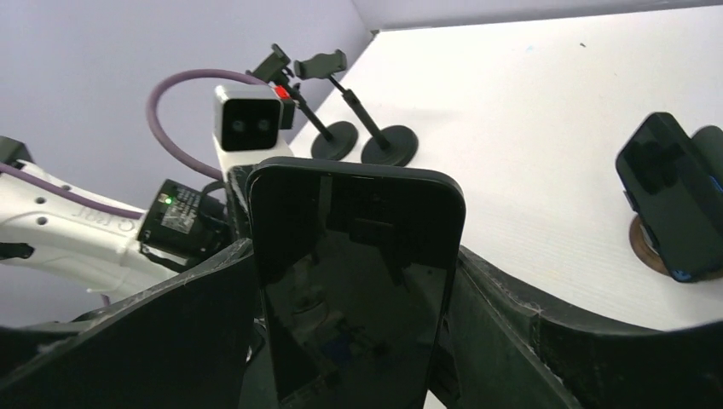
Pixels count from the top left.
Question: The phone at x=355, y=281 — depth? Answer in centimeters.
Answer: 12.9 centimeters

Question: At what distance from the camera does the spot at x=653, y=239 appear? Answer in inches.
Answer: 12.9 inches

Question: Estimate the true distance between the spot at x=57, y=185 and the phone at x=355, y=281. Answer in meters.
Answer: 0.345 meters

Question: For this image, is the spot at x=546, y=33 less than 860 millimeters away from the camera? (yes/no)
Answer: Yes

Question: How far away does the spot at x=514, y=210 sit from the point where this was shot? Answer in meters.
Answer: 0.490 meters

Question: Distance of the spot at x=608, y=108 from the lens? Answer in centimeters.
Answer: 50.0 centimeters

